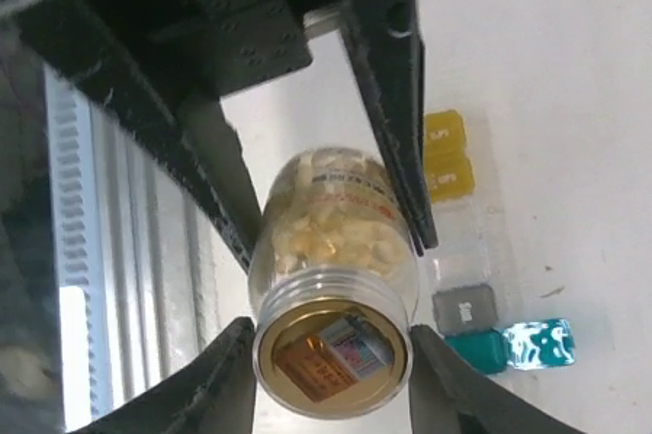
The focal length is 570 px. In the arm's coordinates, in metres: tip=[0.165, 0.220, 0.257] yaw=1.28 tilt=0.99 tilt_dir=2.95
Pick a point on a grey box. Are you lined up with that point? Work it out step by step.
Grey box: at (462, 311)
Where the gripper would land if lowered straight down: (335, 335)
Offset right in the image ≈ 0.045 m
Offset up in the image ≈ 0.011 m
Image right, in the arm's axes = (cos(yaw), sin(yaw)) = (cos(1.28), sin(1.28)) = (0.287, 0.958)
Image up, in the arm's axes = (-sin(yaw), cos(yaw)) = (-0.958, 0.287)
Move = offset right * image right + offset up * image up = 0.045 * (0.287, 0.958) + 0.011 * (-0.958, 0.287) = (0.002, 0.046) m
Target = tip + move = (0.165, 0.220) + (0.002, 0.046) = (0.167, 0.266) m
Distance to move = sqrt(0.002^2 + 0.046^2) = 0.046 m
Lined up (within 0.02 m)? 0.046 >= 0.02, so no
